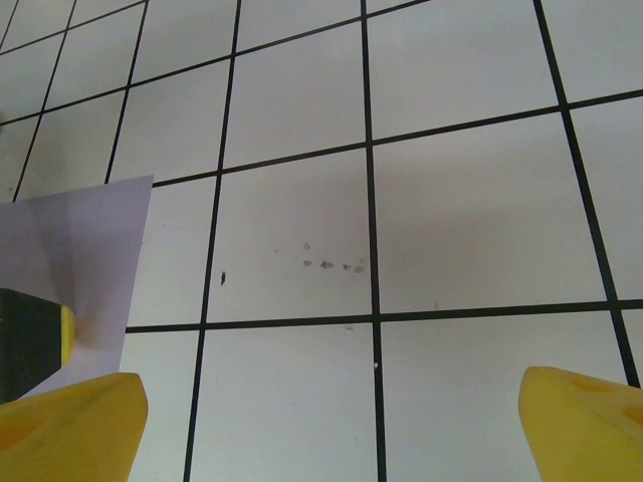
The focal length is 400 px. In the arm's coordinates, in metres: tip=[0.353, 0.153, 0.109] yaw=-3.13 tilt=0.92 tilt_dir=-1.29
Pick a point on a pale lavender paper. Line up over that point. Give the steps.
Pale lavender paper: at (70, 245)
Going straight down, the gripper lands at: (401, 403)
Gap right in the picture ≈ -0.228 m
Gap up in the picture ≈ 0.111 m
Picture right, in the arm's axes = (cos(yaw), sin(yaw)) = (cos(-3.13), sin(-3.13)) = (-1.000, -0.012)
Picture up, in the arm's axes = (-sin(yaw), cos(yaw)) = (0.012, -1.000)
Move = gap right × picture right + gap up × picture up = -0.228 × (-1.000, -0.012) + 0.111 × (0.012, -1.000) = (0.229, -0.108) m
Target = tip + move = (0.353, 0.153) + (0.229, -0.108) = (0.582, 0.045) m
Distance to move = √(0.229² + (-0.108)²) = 0.253 m
Lined up to begin with (within 0.02 m)? 0.253 ≥ 0.02, so no
